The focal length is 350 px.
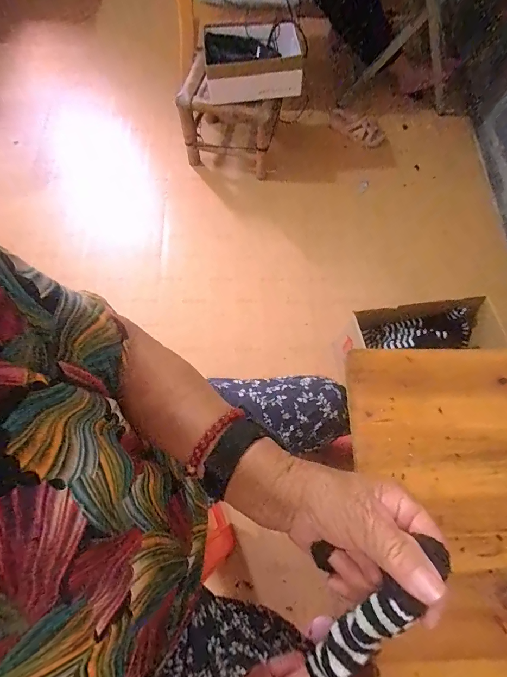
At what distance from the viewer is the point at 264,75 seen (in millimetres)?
982

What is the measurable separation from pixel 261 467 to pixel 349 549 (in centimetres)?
7.7

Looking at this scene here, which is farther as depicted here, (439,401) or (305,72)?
(305,72)

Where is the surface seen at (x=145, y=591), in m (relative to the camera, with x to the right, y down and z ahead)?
(-0.086, 0.203, 0.283)

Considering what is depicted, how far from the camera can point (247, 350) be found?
1069 mm

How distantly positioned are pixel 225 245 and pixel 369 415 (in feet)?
2.854

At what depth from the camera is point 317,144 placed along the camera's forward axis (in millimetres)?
1275

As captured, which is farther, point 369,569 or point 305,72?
point 305,72

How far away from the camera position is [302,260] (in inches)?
45.59

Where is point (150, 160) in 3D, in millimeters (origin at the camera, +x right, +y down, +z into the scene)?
(-383, -664, 1312)

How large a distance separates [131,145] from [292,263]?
81.5cm

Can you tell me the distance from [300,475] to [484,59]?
146.8cm

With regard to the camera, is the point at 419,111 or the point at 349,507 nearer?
the point at 349,507

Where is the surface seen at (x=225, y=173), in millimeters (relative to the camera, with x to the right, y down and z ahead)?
(-102, -600, 1284)

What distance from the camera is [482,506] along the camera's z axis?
50.0 centimetres

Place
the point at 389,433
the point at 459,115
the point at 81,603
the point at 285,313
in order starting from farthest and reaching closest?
the point at 459,115 > the point at 285,313 > the point at 389,433 > the point at 81,603

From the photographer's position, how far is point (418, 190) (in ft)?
3.997

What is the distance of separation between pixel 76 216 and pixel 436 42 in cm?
131.2

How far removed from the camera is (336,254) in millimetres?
1154

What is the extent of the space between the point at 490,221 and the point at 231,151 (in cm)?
88.8

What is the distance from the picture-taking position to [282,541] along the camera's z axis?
93.6cm

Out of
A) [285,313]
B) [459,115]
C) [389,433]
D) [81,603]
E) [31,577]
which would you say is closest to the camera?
[31,577]

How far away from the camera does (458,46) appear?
110.3 cm
